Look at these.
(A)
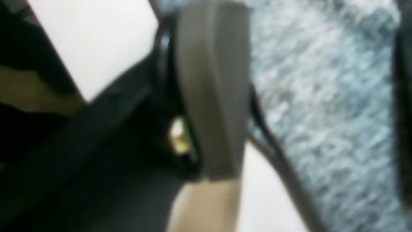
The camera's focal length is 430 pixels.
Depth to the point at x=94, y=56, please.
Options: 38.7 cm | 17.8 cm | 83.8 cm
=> 17.8 cm
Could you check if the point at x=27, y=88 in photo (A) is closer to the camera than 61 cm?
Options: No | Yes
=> No
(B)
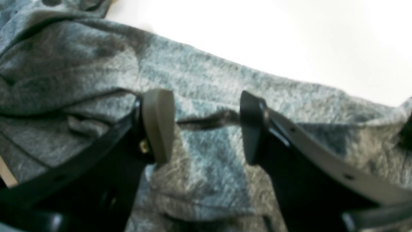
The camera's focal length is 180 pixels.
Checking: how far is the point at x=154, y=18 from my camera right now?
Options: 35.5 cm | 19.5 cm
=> 19.5 cm
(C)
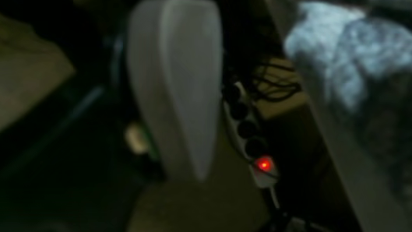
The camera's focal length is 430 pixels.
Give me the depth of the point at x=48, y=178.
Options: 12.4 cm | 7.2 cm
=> 7.2 cm
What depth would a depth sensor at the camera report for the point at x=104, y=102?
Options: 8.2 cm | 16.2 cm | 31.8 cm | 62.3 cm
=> 8.2 cm
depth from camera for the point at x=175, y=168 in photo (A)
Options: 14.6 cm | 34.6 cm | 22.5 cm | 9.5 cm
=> 9.5 cm
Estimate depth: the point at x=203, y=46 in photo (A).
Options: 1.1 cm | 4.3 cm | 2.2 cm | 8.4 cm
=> 8.4 cm
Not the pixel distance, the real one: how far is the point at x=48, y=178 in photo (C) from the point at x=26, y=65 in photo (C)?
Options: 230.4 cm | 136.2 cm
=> 136.2 cm
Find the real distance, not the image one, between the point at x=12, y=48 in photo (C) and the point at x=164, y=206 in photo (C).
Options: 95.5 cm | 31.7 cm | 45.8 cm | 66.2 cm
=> 66.2 cm
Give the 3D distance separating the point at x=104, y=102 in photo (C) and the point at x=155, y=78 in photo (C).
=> 0.9 cm
